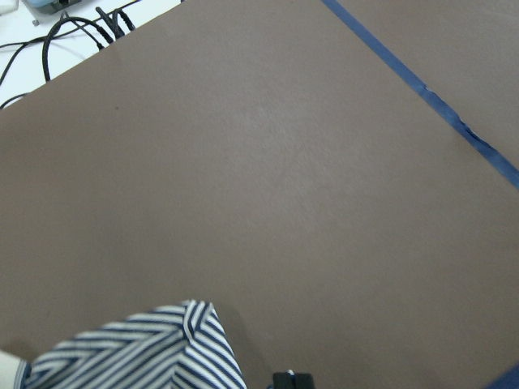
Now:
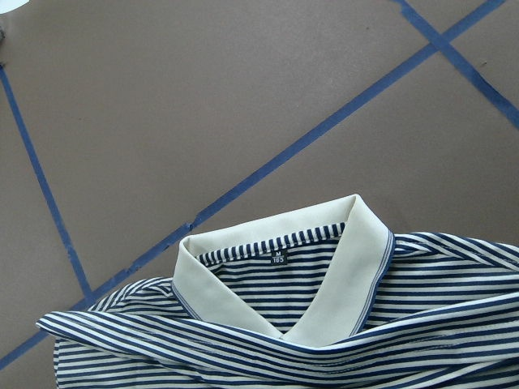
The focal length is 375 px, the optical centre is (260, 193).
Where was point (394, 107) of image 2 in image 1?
out of view
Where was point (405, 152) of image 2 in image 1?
out of view
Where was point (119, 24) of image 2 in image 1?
[127, 171]
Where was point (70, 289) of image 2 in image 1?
out of view
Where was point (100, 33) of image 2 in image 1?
[95, 178]
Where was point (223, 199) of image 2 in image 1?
out of view
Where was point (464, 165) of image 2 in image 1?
out of view
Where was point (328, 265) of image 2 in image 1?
out of view
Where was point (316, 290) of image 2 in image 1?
out of view
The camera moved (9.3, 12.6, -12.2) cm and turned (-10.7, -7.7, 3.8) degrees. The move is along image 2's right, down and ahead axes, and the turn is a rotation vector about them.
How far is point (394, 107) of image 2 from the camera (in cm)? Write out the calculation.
Same point in image 1: out of view, so can't triangulate
Estimated depth ~ 31.1 cm
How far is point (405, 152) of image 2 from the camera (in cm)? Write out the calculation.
Same point in image 1: out of view, so can't triangulate
Estimated depth ~ 30.1 cm
